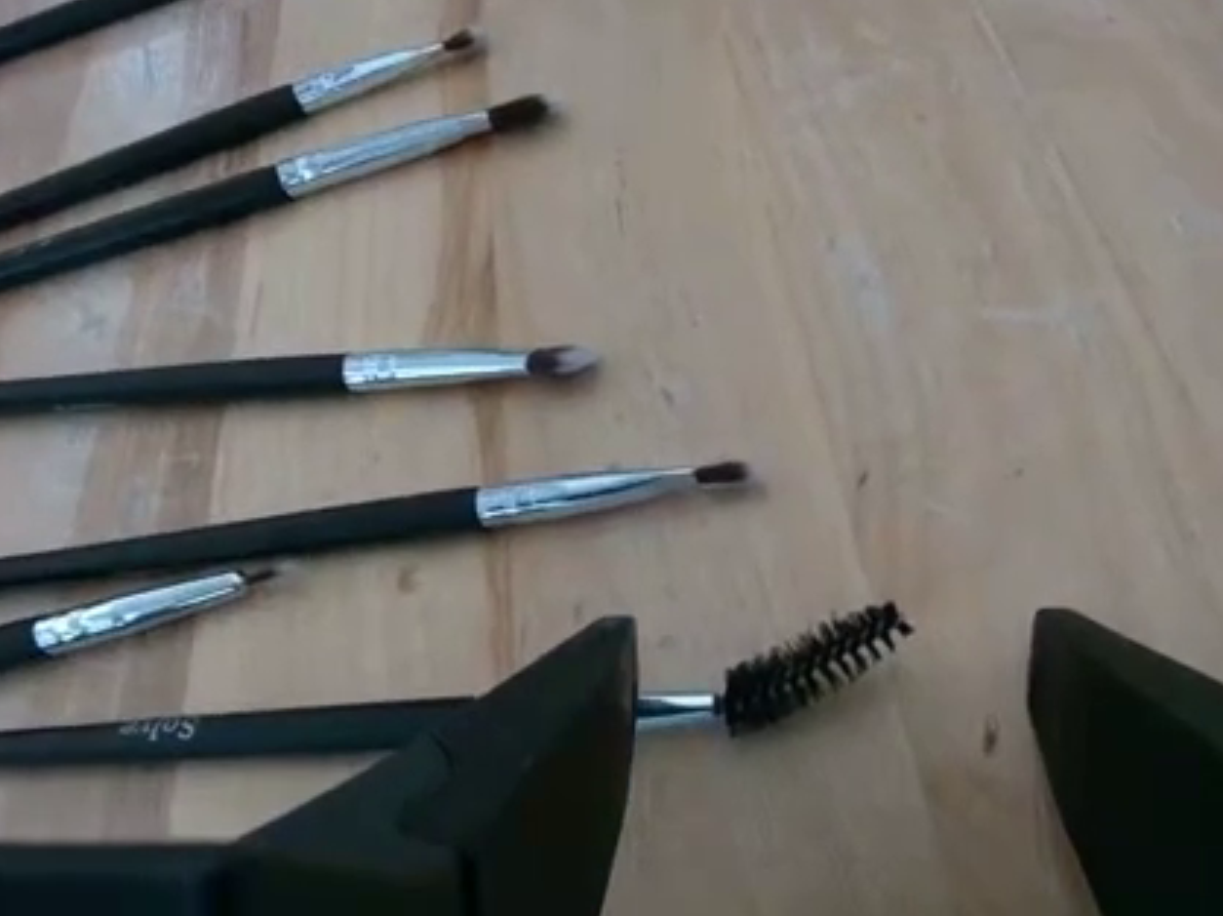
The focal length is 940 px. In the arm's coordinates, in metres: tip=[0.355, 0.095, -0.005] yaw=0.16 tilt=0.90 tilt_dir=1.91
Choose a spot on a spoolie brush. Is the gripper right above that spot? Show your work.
Spoolie brush: at (814, 662)
Spot straight below the gripper: (828, 650)
Gap right in the image ≈ -0.002 m
Gap up in the image ≈ -0.001 m
Image right, in the arm's axes = (cos(yaw), sin(yaw)) = (cos(0.16), sin(0.16)) = (0.987, 0.159)
Image up, in the arm's axes = (-sin(yaw), cos(yaw)) = (-0.159, 0.987)
Move = gap right * image right + gap up * image up = -0.002 * (0.987, 0.159) + (-0.001) * (-0.159, 0.987) = (-0.002, -0.001) m
Target = tip + move = (0.355, 0.095) + (-0.002, -0.001) = (0.353, 0.094) m
Length of the move = sqrt((-0.002)^2 + (-0.001)^2) = 0.002 m
Lined up (within 0.02 m)? 0.002 < 0.02, so yes
